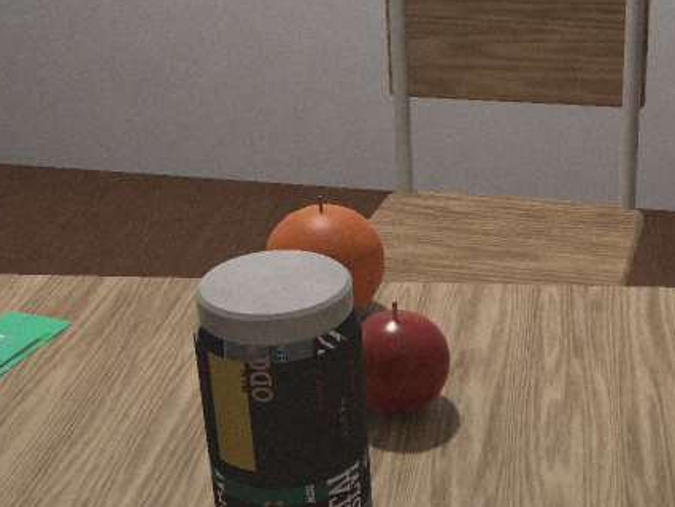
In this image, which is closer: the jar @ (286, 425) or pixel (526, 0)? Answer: jar @ (286, 425)
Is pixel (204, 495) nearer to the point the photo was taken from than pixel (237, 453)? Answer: no
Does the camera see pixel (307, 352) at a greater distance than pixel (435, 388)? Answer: no
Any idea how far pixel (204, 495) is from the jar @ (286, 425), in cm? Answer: 15.2
